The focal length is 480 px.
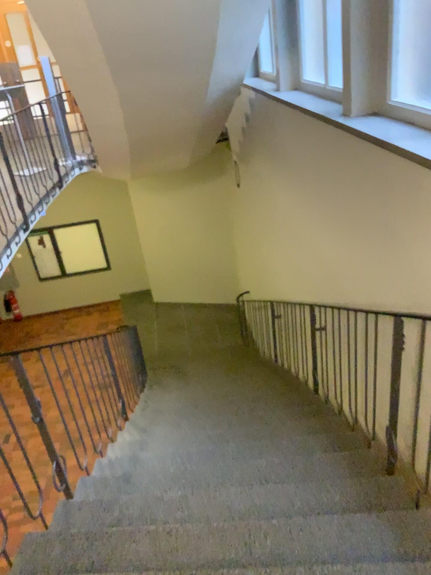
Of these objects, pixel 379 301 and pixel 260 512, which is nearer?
pixel 260 512

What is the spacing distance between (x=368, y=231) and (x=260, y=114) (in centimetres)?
220

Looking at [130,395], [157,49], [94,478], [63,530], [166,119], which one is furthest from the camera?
[166,119]

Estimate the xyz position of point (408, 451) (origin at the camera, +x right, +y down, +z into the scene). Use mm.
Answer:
(970, 850, 2402)

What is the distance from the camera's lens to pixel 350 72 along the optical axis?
111 inches

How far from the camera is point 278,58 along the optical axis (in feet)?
14.6

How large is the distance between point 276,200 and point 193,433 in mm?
2288

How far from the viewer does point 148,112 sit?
426cm

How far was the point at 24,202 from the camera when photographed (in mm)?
4613

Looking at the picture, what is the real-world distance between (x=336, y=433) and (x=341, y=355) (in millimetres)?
522

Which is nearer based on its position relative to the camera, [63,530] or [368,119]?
[63,530]

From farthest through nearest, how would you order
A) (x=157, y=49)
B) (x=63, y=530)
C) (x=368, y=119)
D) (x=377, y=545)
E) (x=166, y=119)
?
1. (x=166, y=119)
2. (x=157, y=49)
3. (x=368, y=119)
4. (x=63, y=530)
5. (x=377, y=545)

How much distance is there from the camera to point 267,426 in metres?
3.33

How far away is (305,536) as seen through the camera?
1811 millimetres

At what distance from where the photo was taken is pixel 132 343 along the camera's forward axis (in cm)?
489

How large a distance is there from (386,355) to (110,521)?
161 cm

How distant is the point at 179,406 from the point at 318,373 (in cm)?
124

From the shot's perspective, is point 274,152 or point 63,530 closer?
point 63,530

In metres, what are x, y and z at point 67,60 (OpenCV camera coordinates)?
(-1.06, -1.59, 3.46)

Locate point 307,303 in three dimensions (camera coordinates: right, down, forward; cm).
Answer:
(82, 19, 425)

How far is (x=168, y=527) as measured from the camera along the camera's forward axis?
6.30 feet

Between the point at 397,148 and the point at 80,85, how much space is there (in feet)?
8.82

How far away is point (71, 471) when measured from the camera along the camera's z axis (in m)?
2.52
